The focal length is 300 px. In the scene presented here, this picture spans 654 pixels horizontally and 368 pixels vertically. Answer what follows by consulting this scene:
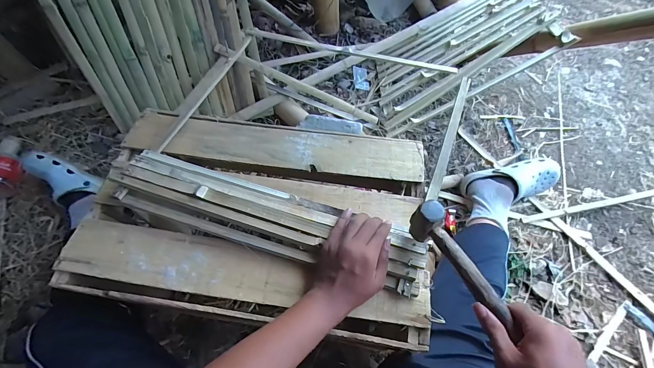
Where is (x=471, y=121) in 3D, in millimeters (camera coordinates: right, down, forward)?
(501, -218, 1048)

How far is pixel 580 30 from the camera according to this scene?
2.134 ft

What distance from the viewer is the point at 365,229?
442 mm

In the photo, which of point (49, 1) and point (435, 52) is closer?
point (49, 1)

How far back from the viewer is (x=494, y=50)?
2.594ft

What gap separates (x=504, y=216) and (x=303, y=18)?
1007mm

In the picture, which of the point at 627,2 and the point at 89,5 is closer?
the point at 89,5

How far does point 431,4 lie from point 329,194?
3.390 feet

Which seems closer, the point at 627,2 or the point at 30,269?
the point at 30,269

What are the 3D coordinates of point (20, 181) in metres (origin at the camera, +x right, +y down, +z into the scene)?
(-0.857, -0.006, 0.841)

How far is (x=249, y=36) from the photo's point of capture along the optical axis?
75.4 centimetres

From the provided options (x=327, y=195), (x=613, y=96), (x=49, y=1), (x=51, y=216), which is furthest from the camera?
(x=613, y=96)

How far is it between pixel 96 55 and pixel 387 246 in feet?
2.984

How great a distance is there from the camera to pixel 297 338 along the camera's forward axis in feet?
1.222

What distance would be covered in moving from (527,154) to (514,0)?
47.2cm

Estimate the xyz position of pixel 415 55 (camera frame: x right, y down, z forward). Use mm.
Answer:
(308, -448, 1050)

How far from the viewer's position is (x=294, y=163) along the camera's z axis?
0.575 m

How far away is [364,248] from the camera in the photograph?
0.421 metres

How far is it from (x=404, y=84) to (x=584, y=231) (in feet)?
2.291

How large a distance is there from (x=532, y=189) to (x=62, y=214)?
4.317 ft

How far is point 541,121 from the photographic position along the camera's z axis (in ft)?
3.511

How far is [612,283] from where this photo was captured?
82.5cm

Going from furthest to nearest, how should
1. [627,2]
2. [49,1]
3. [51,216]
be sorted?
1. [627,2]
2. [51,216]
3. [49,1]
